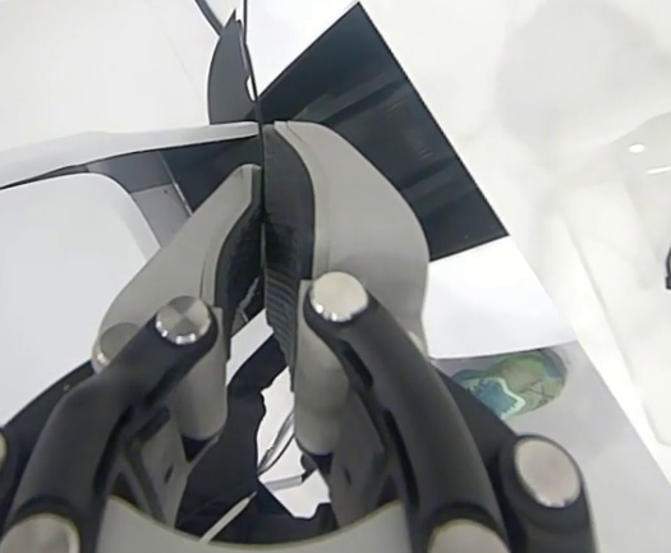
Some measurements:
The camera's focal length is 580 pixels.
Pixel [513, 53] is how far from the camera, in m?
0.218 m
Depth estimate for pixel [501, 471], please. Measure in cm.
7.9 cm
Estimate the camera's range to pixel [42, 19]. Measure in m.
1.873 m
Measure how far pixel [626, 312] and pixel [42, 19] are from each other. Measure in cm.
225.2 cm
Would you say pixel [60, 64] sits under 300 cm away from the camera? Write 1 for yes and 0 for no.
1
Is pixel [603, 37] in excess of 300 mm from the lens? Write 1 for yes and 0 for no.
0
